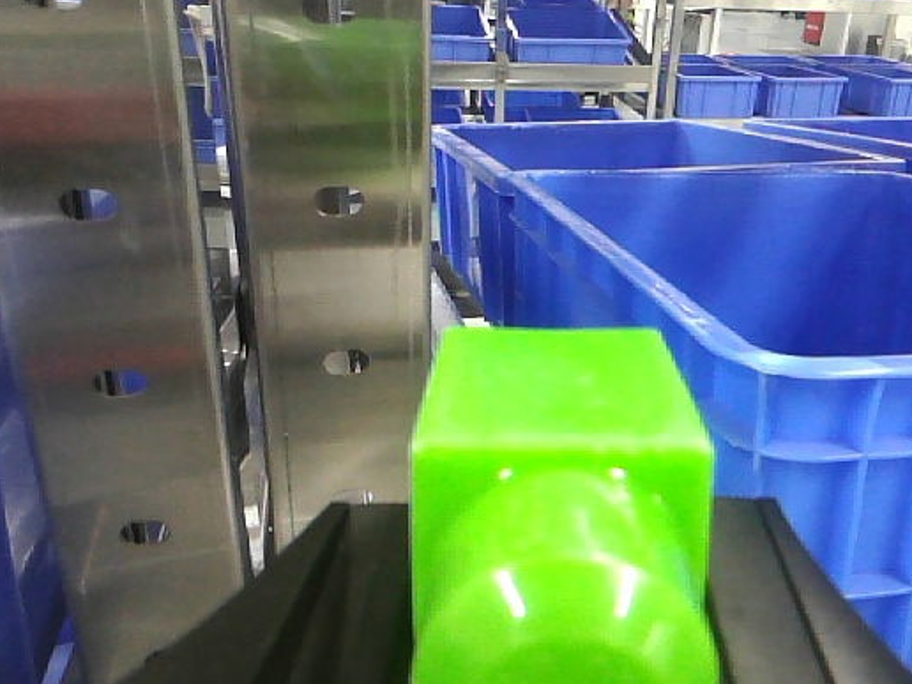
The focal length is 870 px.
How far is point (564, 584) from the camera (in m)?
0.076
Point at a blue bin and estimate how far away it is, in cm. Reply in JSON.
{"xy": [911, 368], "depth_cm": 25.1}
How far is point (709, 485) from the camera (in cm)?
8.8
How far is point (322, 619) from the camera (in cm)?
8.6
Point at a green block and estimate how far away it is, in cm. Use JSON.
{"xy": [561, 603], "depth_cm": 7.6}
